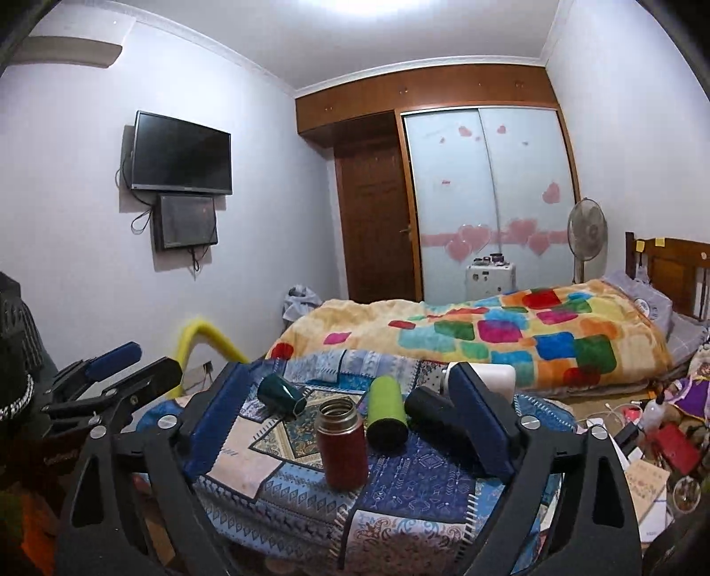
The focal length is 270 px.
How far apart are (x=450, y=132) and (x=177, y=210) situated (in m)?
2.151

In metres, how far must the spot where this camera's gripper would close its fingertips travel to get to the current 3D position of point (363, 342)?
0.731

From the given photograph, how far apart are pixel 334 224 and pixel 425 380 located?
2680mm

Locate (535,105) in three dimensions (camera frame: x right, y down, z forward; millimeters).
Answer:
(1643, -1649, 1531)

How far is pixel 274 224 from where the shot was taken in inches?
83.66

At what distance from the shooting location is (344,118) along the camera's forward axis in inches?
87.27

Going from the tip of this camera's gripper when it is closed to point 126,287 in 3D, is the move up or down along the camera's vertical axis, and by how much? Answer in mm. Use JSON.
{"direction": "up", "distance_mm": 68}

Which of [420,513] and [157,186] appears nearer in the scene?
[420,513]

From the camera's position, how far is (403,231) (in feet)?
9.431

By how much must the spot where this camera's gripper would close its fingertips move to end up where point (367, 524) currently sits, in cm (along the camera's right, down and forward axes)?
(2.3, 23.8, 11.1)

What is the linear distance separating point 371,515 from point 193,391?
4.699 ft

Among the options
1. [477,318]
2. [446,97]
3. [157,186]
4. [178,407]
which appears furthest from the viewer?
[446,97]

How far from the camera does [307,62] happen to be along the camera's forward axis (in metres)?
1.761

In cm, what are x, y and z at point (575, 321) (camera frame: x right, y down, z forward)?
(84.0, 10.1, 74.8)

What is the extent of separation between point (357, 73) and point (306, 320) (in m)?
2.436

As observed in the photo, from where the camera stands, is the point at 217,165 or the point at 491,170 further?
the point at 491,170

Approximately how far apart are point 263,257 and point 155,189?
3.364 feet

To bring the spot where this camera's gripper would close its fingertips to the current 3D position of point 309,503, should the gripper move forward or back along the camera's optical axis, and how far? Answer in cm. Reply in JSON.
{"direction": "forward", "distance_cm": 15.1}

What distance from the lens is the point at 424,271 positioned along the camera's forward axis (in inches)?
91.34

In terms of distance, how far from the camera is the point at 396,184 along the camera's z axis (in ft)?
9.156

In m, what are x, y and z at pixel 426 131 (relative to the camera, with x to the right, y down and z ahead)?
(0.691, -1.422, 2.027)

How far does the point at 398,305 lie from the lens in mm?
1310

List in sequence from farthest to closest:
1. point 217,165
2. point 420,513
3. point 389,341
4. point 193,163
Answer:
point 217,165
point 193,163
point 389,341
point 420,513

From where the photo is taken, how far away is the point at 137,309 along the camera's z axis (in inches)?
41.02

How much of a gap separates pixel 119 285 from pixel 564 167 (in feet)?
10.341

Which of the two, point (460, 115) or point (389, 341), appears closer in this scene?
point (389, 341)

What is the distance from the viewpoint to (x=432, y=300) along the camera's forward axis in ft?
7.657
